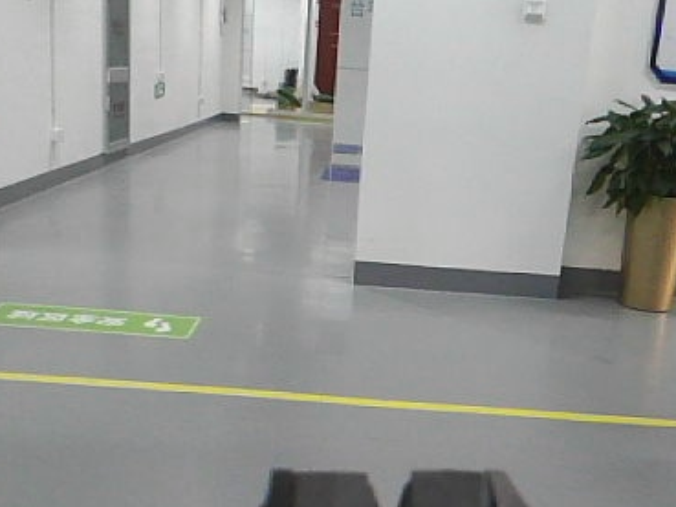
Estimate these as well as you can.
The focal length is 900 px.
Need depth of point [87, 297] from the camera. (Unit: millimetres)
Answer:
Somewhere near 3463 millimetres.
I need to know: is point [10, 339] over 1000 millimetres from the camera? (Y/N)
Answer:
Y
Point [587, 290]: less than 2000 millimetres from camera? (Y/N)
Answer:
N
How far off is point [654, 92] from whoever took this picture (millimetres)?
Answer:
It's 3922 millimetres away.
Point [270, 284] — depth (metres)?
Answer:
It's about 3.799 metres away.
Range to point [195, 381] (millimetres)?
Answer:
Roughly 2678 millimetres.
